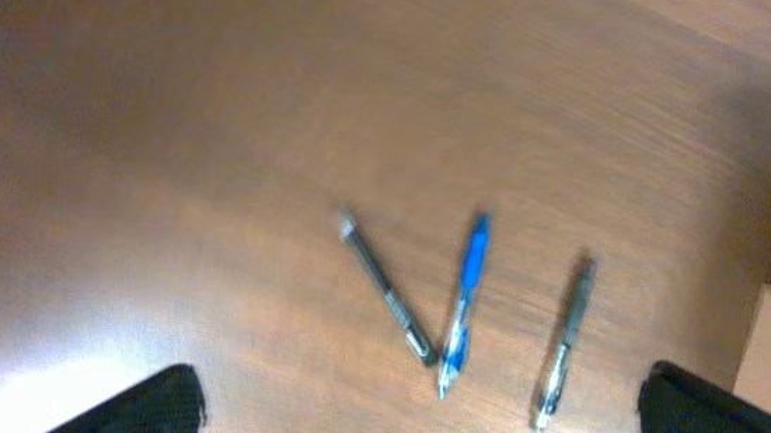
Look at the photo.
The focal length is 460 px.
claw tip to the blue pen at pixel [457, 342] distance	26 centimeters.
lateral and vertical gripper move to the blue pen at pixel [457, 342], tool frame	Right by 2 centimeters, down by 16 centimeters.
